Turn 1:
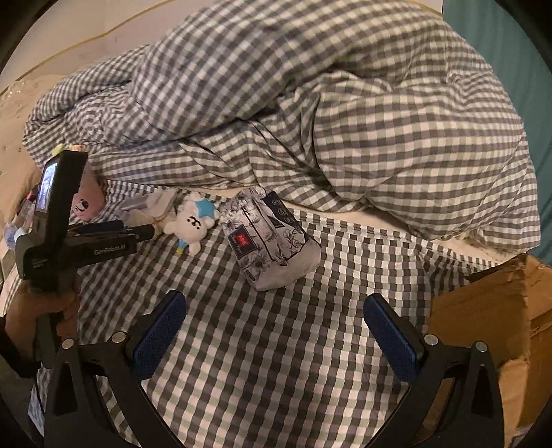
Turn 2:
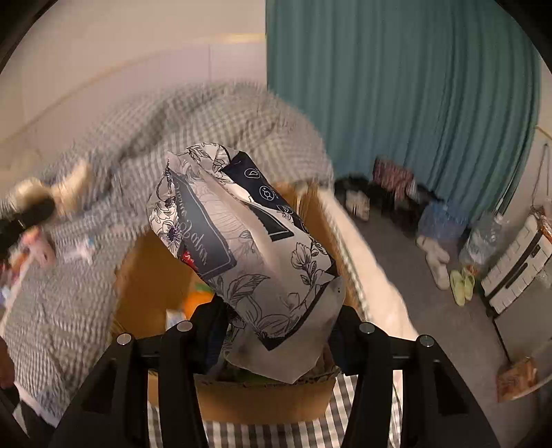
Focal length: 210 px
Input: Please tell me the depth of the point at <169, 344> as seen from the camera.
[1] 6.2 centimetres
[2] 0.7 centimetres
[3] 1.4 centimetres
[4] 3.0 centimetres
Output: 1
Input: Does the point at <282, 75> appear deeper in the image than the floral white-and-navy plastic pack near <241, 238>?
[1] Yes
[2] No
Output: 1
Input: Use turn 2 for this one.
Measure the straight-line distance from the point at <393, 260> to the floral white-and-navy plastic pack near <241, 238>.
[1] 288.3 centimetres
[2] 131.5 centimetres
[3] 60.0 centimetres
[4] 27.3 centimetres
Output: 2
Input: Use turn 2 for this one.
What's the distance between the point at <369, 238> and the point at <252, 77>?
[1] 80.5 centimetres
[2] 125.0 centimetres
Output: 2
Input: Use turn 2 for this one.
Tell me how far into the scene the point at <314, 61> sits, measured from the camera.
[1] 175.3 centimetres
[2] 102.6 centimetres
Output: 2
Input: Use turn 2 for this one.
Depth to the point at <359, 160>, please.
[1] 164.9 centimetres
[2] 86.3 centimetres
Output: 1
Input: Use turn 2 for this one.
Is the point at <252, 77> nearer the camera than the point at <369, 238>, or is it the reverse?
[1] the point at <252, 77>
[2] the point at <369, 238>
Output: 1
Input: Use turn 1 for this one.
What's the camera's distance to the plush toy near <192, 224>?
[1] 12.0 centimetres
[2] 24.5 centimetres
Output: 2
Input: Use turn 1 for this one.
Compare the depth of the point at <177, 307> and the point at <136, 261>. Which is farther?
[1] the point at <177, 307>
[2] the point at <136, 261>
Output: 2
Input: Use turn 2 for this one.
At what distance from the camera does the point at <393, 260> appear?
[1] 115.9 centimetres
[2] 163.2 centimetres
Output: 1
